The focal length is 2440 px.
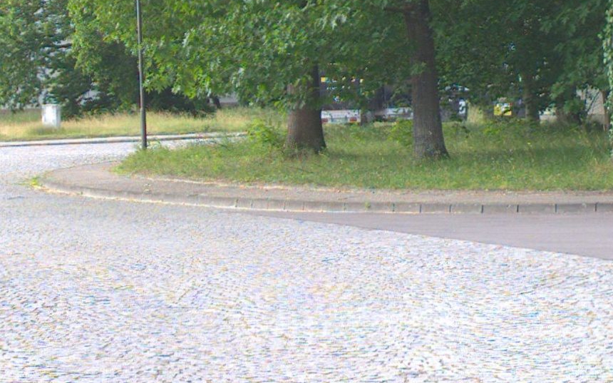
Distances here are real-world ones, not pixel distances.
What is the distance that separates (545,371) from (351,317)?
387 centimetres

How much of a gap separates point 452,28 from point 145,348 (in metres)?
23.7

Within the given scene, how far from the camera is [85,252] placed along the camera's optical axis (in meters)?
23.8

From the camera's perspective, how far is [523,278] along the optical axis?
1868cm

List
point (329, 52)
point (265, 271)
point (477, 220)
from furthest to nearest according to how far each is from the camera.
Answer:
point (329, 52), point (477, 220), point (265, 271)

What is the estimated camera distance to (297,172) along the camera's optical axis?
3950 cm

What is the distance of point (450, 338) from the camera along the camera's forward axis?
14650mm

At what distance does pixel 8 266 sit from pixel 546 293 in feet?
22.2

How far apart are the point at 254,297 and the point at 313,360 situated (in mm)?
4211

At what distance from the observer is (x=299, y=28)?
118 ft

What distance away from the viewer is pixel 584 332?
1478 cm

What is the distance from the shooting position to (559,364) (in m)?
12.8

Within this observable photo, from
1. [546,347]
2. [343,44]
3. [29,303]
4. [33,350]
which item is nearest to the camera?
[546,347]

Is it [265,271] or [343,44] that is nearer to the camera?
[265,271]

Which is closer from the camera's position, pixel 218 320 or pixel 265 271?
pixel 218 320

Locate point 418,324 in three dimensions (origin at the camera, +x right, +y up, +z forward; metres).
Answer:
(0.71, -0.84, 15.62)

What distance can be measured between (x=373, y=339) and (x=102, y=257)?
8556 mm

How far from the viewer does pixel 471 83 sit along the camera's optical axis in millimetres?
43414

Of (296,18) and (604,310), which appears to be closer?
(604,310)

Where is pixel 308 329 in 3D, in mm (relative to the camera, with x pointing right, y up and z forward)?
(14, -875, 15663)

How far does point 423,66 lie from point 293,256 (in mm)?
21778

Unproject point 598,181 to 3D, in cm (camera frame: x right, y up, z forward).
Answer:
(371, 12, 3105)

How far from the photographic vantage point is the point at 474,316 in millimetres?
16160
